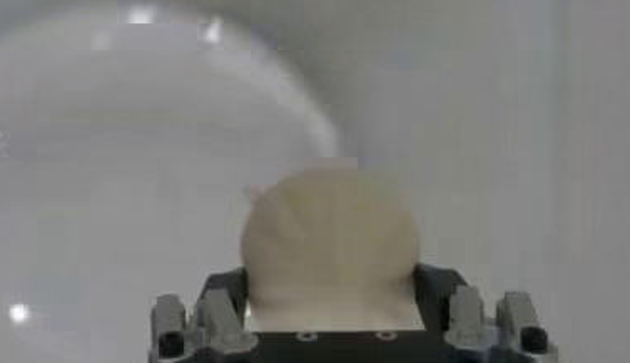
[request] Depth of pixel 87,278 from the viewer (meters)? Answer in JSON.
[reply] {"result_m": 0.383}
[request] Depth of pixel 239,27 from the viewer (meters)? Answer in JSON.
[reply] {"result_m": 0.416}
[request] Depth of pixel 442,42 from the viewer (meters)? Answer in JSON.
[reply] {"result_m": 0.480}
